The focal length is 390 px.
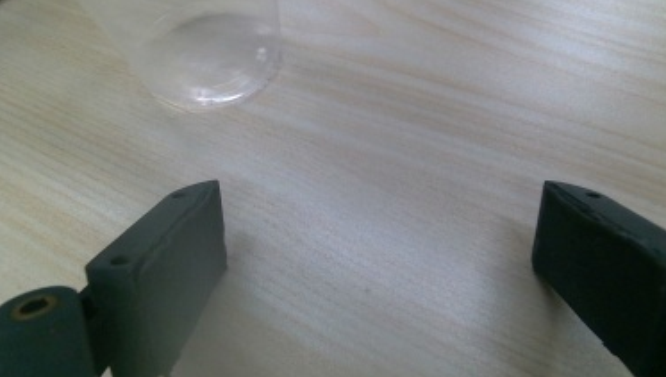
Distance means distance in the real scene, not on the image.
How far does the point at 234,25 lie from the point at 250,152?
3.7 centimetres

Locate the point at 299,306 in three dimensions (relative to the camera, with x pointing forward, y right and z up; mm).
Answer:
(99, -8, -30)

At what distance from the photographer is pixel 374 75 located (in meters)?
0.13

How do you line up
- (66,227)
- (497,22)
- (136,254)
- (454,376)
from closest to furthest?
(136,254) < (454,376) < (66,227) < (497,22)

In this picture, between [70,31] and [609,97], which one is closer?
[609,97]

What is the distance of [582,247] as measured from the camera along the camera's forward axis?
73 mm

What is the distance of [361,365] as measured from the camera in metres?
0.09

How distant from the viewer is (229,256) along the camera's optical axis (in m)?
0.11

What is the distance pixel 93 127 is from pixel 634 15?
20.0 cm

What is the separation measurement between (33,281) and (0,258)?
0.01 m

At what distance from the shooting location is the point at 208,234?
0.08m

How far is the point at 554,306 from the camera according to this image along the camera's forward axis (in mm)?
97

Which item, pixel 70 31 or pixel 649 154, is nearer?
pixel 649 154

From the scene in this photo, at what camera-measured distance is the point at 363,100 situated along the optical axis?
5.05 inches

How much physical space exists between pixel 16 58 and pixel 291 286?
13.3 cm

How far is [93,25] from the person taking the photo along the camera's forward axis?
14.8cm

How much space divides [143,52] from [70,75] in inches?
1.82

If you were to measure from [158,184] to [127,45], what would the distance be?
4.0 centimetres

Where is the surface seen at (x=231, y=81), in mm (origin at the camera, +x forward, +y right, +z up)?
(124, -32, 34)

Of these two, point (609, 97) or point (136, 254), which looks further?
point (609, 97)

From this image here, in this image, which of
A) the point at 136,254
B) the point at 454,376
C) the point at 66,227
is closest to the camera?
the point at 136,254

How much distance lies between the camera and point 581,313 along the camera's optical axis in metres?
0.07

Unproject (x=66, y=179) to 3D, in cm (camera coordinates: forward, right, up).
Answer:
(11.8, -8.0, 0.3)
